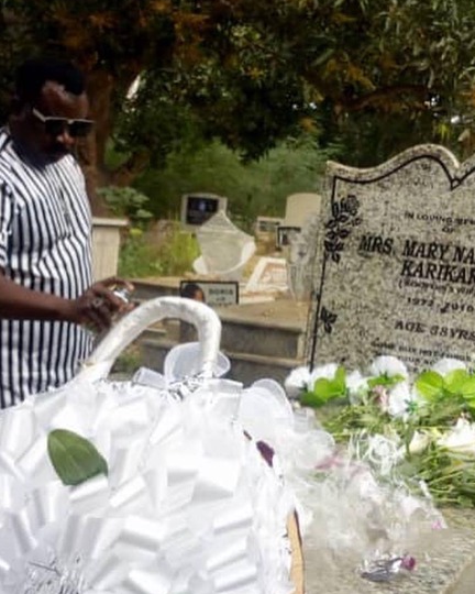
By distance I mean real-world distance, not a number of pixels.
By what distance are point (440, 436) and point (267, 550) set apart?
1.83m

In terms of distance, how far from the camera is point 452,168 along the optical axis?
4020 millimetres

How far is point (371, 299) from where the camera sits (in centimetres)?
414

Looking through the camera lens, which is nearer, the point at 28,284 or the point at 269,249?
the point at 28,284

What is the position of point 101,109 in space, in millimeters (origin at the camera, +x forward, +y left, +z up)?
(8355, 1122, 1550)

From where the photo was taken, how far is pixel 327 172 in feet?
14.1

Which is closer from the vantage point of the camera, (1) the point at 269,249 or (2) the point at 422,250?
(2) the point at 422,250

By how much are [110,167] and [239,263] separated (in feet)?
18.0

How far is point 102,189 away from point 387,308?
403 inches

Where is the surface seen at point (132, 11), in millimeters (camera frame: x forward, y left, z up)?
(6095, 633, 1723)

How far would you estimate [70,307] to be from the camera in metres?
1.87

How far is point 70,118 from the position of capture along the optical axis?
82.5 inches

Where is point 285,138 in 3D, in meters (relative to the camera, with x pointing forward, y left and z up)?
(11.39, -0.54, 1.80)

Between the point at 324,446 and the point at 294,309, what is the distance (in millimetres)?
5023

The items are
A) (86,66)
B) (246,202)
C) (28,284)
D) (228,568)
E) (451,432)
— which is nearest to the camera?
(228,568)

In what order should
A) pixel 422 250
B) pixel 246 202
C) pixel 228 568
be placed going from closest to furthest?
pixel 228 568 < pixel 422 250 < pixel 246 202

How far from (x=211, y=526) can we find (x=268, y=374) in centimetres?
499

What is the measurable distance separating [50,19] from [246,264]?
5.73 m

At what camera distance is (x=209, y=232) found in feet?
37.4

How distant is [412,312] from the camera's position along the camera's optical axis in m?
4.04

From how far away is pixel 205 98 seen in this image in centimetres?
1062

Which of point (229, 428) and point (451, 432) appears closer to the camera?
point (229, 428)

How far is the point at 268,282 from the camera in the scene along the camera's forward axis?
10.8 m
